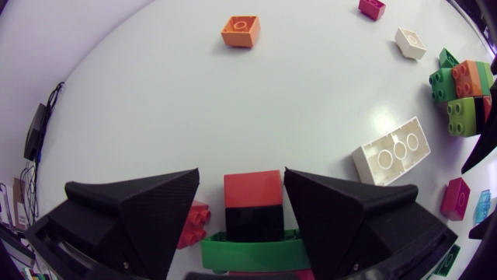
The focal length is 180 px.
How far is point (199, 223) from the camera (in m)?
0.11
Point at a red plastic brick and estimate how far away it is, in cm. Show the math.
Location: (252, 189)
Opposite edges: (224, 191), (281, 187)
Apparent size = √((281 − 224)² + (191 − 187)²) = 57 px
Physical size ≈ 3.3 cm
Depth = focal length × physical size ÷ apparent size = 180 × 3.3 ÷ 57 = 10.4 cm
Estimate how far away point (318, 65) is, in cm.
14.5
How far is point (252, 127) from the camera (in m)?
0.14
